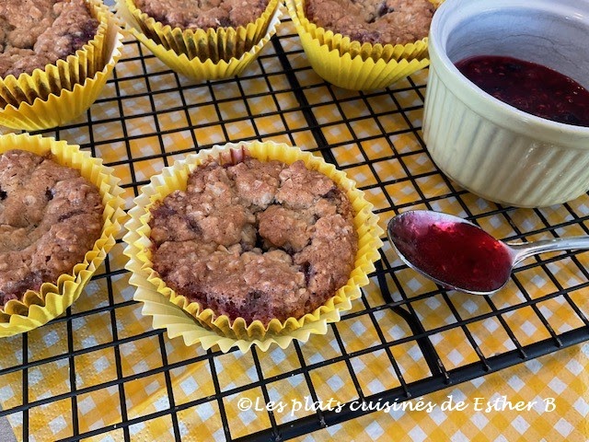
<question>Let me check the distance from the oatmeal muffin at (256, 239) to the fluted paper liner at (206, 317). Round it.</question>
<answer>0.03 meters</answer>
<question>How far is the spot at pixel (298, 176) from where the picture was taken? Round it.</question>
<answer>0.27 meters</answer>
<question>what's the real distance the raspberry jam at (453, 252) to the spot at pixel (181, 188)
Round it.</question>
<answer>0.09 meters</answer>
